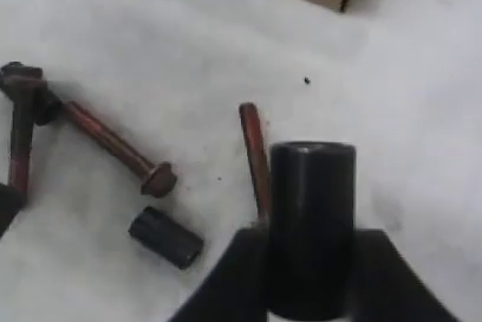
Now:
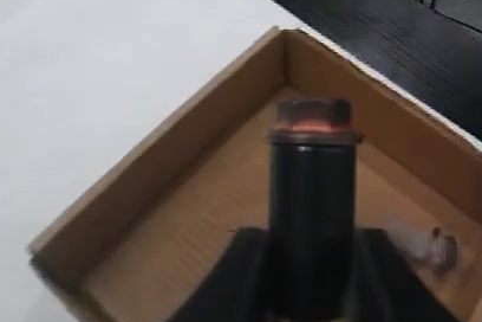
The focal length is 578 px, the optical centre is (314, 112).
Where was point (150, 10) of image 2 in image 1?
out of view
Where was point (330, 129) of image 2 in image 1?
moved
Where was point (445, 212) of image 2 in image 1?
out of view
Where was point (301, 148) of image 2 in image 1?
moved
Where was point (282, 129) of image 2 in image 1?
moved
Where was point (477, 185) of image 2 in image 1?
out of view
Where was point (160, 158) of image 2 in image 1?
out of view
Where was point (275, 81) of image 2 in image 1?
out of view
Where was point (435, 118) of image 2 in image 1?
out of view
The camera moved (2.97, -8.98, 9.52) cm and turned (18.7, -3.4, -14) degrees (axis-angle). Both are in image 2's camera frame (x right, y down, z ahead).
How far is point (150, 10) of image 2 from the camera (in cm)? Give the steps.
In image 1: out of view, so can't triangulate
Depth: about 35.8 cm
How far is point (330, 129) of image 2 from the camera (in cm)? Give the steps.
In image 1: it moved, so can't triangulate
Depth: about 11.9 cm
